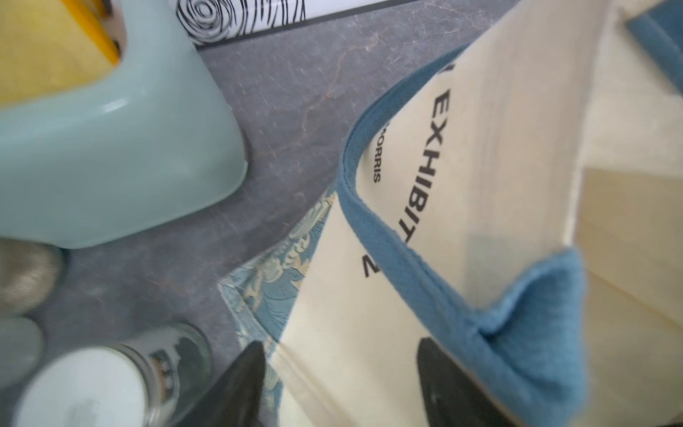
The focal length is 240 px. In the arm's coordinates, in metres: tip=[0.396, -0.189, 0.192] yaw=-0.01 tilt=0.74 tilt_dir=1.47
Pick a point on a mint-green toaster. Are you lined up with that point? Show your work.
Mint-green toaster: at (122, 153)
Where the gripper would land if it went straight down: (327, 308)
Gap right in the image ≈ -0.149 m
Gap up in the image ≈ 0.110 m
Image right, in the arm's axes = (cos(yaw), sin(yaw)) = (cos(-0.01), sin(-0.01)) = (1.000, -0.010)
Image up, in the arm's axes = (-sin(yaw), cos(yaw)) = (0.010, 1.000)
Move = gap right × image right + gap up × image up = -0.149 × (1.000, -0.010) + 0.110 × (0.010, 1.000) = (-0.148, 0.111) m
Goal = tip + move = (0.396, -0.189) + (-0.148, 0.111) = (0.248, -0.078) m
Length of the move = √((-0.148)² + 0.111²) = 0.185 m
Lined up (within 0.02 m)? 0.185 ≥ 0.02, so no
